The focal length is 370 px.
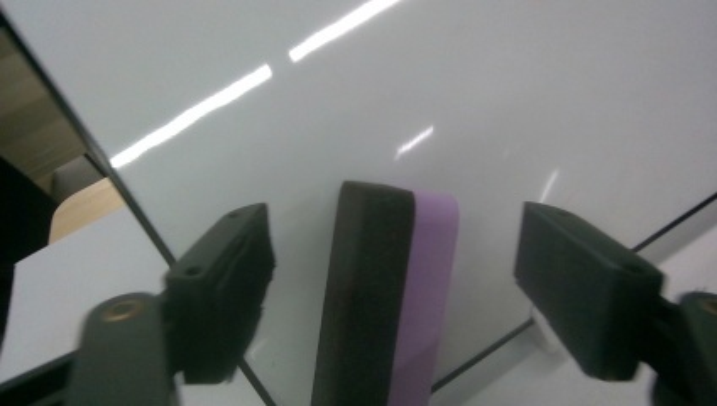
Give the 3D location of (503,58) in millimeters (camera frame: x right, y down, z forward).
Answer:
(60, -60, 152)

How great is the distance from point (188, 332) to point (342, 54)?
111 mm

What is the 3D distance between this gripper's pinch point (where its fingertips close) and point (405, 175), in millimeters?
40

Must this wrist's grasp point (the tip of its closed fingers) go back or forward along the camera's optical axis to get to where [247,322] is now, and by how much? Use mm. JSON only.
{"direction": "back", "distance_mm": 32}

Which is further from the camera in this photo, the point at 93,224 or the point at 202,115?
the point at 93,224

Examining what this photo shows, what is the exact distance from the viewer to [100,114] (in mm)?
126

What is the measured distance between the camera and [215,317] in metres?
0.07

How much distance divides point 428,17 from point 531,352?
0.16 metres

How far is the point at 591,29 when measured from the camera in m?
0.16

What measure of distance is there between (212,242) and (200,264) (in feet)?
0.03

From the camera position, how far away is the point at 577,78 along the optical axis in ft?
0.52

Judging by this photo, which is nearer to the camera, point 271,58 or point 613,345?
point 613,345

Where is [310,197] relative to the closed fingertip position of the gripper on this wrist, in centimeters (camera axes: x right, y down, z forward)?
(-2.8, -1.0, 2.8)

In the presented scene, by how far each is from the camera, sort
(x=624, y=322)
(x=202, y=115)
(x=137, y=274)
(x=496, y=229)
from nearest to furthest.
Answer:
(x=624, y=322) < (x=202, y=115) < (x=496, y=229) < (x=137, y=274)

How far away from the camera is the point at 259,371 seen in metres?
0.14

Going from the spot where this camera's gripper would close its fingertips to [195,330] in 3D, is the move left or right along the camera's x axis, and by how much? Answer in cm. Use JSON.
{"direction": "left", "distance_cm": 3.9}

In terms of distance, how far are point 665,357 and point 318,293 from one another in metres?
0.11

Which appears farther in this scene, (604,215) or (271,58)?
(604,215)

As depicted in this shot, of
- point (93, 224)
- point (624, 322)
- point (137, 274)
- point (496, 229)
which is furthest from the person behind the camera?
point (93, 224)

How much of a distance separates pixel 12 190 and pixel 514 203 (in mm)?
1288

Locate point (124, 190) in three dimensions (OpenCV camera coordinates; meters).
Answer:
(-0.083, -0.005, 0.129)

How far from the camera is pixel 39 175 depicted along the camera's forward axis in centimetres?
124.2

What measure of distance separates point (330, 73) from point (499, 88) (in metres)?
0.07

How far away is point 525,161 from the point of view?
0.517 feet

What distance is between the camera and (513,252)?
0.16 meters

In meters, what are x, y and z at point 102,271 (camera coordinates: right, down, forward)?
(-0.201, 0.053, 0.285)

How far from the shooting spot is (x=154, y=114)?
0.424 ft
